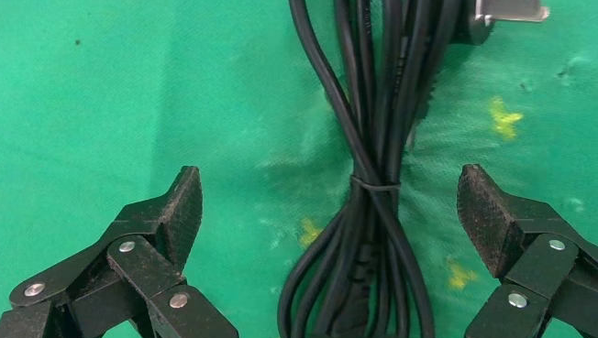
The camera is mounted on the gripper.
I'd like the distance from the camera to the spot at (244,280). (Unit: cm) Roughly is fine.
23 centimetres
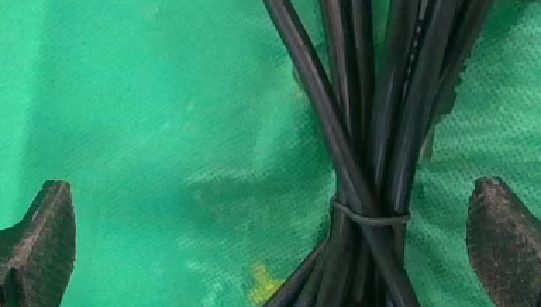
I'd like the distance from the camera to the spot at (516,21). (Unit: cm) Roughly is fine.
18 centimetres
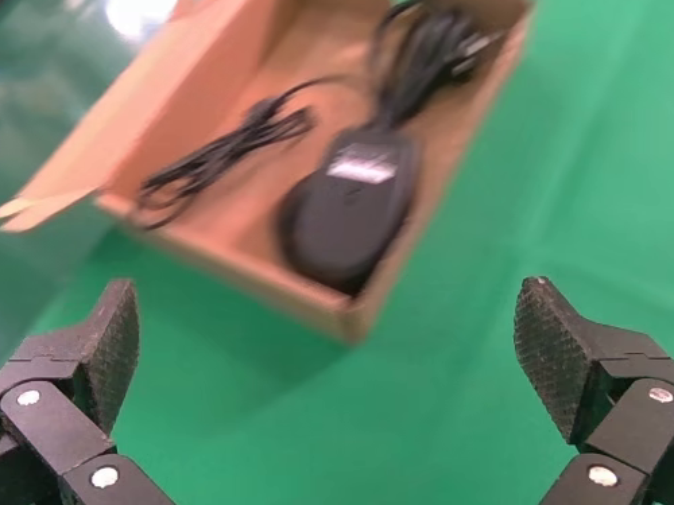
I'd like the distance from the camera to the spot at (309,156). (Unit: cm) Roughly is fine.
41 centimetres
